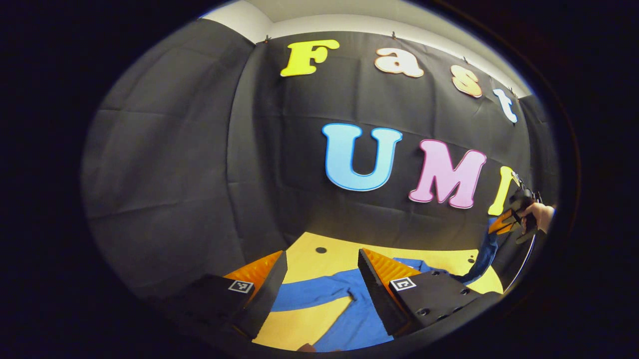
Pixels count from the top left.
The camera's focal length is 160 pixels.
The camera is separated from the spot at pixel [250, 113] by 69.5 cm.
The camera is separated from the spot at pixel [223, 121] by 63.4 cm.
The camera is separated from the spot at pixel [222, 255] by 61.8 cm.
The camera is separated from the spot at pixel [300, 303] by 35.9 cm.
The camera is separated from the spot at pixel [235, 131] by 67.6 cm.
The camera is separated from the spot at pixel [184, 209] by 48.3 cm.
